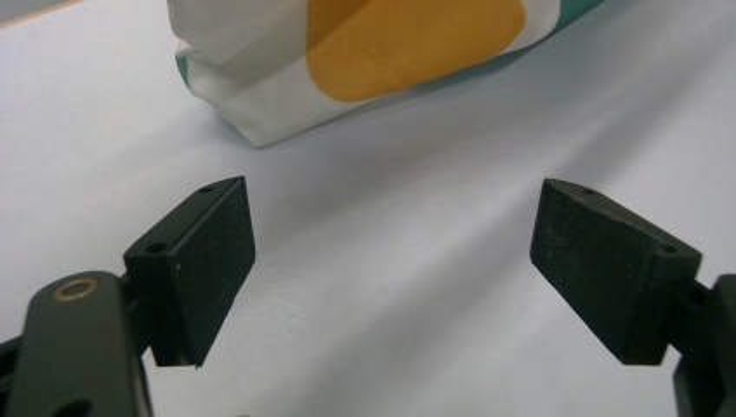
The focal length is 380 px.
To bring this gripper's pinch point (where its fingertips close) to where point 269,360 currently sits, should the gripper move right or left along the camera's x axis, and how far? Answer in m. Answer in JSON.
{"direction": "left", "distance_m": 0.043}

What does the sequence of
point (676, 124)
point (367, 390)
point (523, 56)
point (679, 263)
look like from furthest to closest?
point (523, 56), point (676, 124), point (367, 390), point (679, 263)

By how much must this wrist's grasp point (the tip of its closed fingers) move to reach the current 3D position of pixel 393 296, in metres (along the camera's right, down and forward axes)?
(0.006, 0.041, 0.050)

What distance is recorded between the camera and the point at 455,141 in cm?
20.6

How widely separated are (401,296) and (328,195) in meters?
0.064

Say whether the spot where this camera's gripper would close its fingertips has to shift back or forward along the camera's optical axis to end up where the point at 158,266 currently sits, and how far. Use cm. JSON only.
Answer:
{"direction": "back", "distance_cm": 3.8}

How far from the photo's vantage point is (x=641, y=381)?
133 mm

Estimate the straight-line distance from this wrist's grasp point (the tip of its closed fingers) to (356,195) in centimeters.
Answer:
8.2

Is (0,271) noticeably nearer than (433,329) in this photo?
No

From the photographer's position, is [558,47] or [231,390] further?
[558,47]

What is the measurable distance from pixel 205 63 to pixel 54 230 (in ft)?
0.373

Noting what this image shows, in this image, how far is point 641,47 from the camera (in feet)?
0.797

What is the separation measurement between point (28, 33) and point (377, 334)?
0.371 metres

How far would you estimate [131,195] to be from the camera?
19.8 centimetres

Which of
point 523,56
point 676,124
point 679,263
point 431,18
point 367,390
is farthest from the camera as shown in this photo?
point 523,56

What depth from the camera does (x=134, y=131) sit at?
22.7 centimetres

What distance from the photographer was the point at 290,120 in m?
0.200

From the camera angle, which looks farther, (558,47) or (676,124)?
(558,47)

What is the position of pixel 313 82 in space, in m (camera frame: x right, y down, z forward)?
(-0.027, -0.062, 0.184)

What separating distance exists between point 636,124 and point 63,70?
377 mm

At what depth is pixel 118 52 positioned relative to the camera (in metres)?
0.279

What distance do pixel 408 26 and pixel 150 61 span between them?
203 millimetres

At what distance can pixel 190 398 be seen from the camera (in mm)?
139

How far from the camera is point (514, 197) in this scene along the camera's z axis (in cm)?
18.3

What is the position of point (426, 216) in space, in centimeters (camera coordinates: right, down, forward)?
(2.8, 0.4, 18.0)

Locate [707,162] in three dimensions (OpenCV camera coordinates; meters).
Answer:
(0.171, -0.023, 0.188)

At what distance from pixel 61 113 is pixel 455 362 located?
278mm
